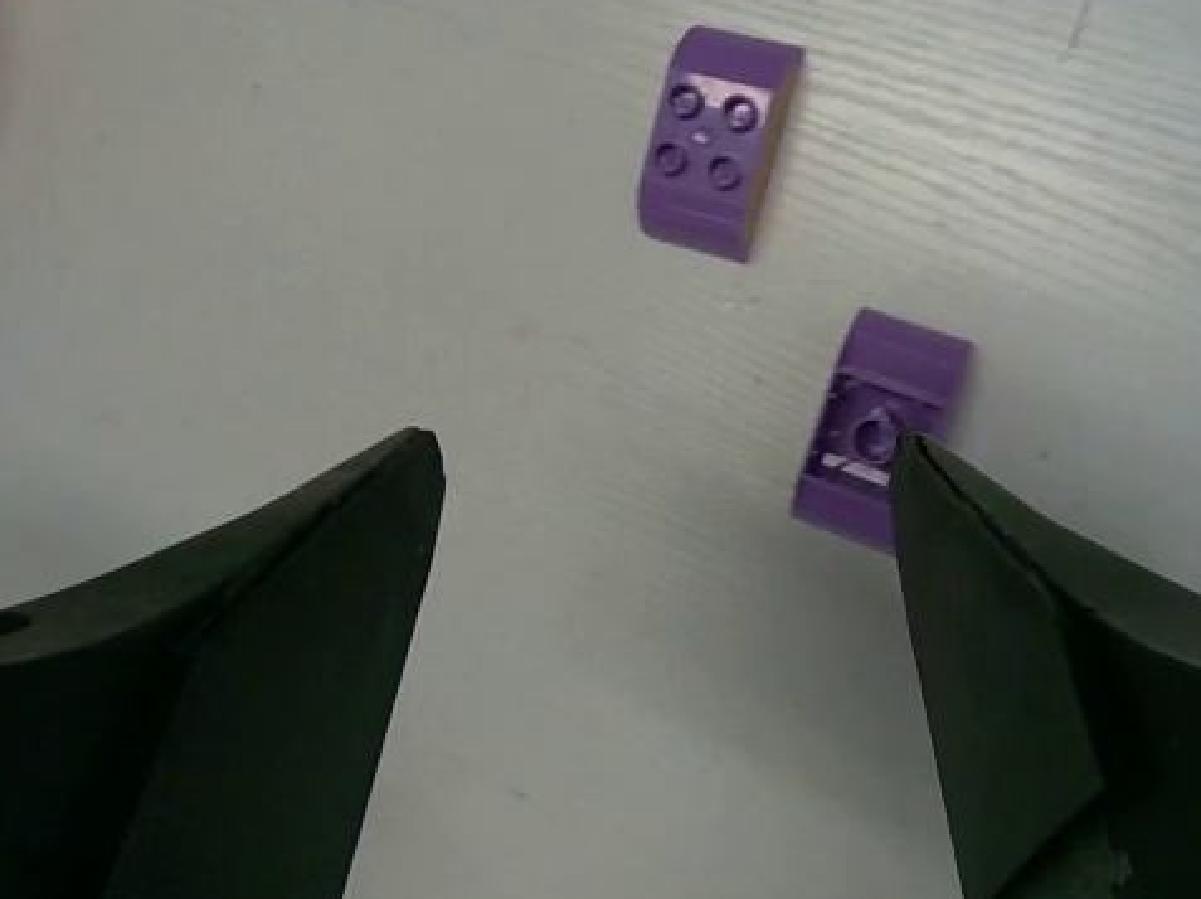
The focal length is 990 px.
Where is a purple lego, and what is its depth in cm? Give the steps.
Pixel: (731, 84)
Endpoints: (685, 244), (744, 35)
Size in pixels = √((744 − 685)² + (244 − 35)²) = 217 px
Real size ≈ 6.0 cm
Depth = focal length × real size / size in pixels = 990 × 6.0 / 217 = 27.4 cm
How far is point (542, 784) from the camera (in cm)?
31.8
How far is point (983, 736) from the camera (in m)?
0.105
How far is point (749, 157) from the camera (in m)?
0.265
